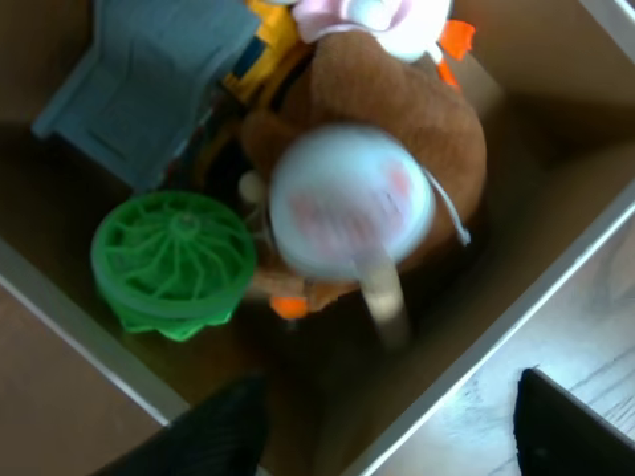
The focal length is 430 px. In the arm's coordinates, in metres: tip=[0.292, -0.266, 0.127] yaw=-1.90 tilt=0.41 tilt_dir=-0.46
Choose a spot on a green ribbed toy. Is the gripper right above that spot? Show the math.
Green ribbed toy: pixel (173, 244)
Spot straight below the gripper: (366, 290)
Offset right in the image ≈ -0.068 m
Offset up in the image ≈ 0.028 m
Image right, in the arm's axes = (cos(yaw), sin(yaw)) = (cos(-1.90), sin(-1.90)) = (-0.323, -0.946)
Image up, in the arm's axes = (-sin(yaw), cos(yaw)) = (0.946, -0.323)
Move = offset right × image right + offset up × image up = -0.068 × (-0.323, -0.946) + 0.028 × (0.946, -0.323) = (0.048, 0.055) m
Goal = tip + move = (0.292, -0.266) + (0.048, 0.055) = (0.340, -0.211) m
Distance to move = √(0.048² + 0.055²) = 0.073 m
Lined up (within 0.02 m)? 0.073 ≥ 0.02, so no
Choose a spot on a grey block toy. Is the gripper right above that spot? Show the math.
Grey block toy: pixel (125, 110)
Spot straight below the gripper: (366, 290)
Offset right in the image ≈ -0.089 m
Offset up in the image ≈ 0.074 m
Image right, in the arm's axes = (cos(yaw), sin(yaw)) = (cos(-1.90), sin(-1.90)) = (-0.323, -0.946)
Image up, in the arm's axes = (-sin(yaw), cos(yaw)) = (0.946, -0.323)
Move = offset right × image right + offset up × image up = -0.089 × (-0.323, -0.946) + 0.074 × (0.946, -0.323) = (0.099, 0.060) m
Goal = tip + move = (0.292, -0.266) + (0.099, 0.060) = (0.391, -0.206) m
Distance to move = √(0.099² + 0.060²) = 0.116 m
Lined up (within 0.02 m)? 0.116 ≥ 0.02, so no
